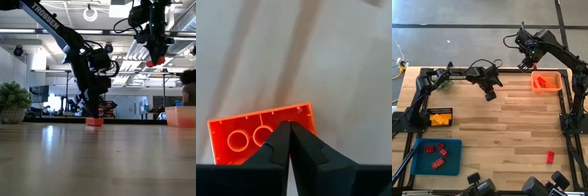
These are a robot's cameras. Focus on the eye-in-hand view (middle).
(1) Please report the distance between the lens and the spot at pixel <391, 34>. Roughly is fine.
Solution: about 0.13m
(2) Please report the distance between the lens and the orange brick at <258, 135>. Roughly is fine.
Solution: about 0.11m
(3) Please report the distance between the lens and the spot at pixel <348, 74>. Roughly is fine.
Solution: about 0.13m
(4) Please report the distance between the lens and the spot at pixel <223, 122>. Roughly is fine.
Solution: about 0.11m
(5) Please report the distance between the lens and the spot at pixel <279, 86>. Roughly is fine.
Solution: about 0.12m
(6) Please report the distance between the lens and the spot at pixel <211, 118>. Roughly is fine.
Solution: about 0.12m
